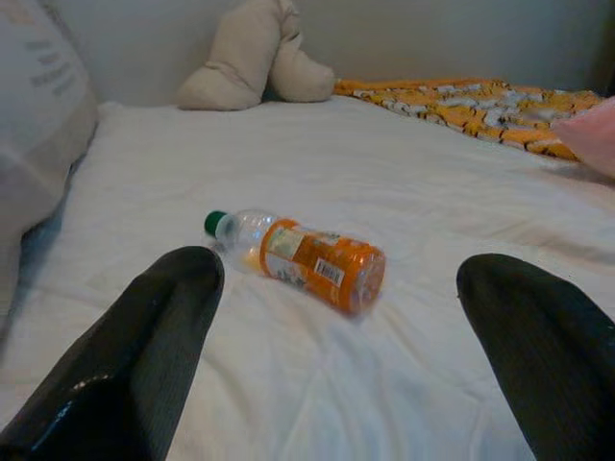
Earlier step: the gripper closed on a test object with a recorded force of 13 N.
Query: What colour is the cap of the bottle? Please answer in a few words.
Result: Dark green
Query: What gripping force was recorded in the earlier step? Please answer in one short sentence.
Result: The recorded gripping force was 13 N.
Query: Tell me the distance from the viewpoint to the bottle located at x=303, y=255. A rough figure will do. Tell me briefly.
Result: The depth is 33 centimetres.
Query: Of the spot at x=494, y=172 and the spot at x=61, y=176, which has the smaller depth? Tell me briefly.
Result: The spot at x=61, y=176, by the look of it.
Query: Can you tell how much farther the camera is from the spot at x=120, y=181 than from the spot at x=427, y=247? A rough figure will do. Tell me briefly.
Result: Estimated 18 centimetres.
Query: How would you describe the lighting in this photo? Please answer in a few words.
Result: Dim, soft indoor lighting
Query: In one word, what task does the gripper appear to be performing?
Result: Grasping
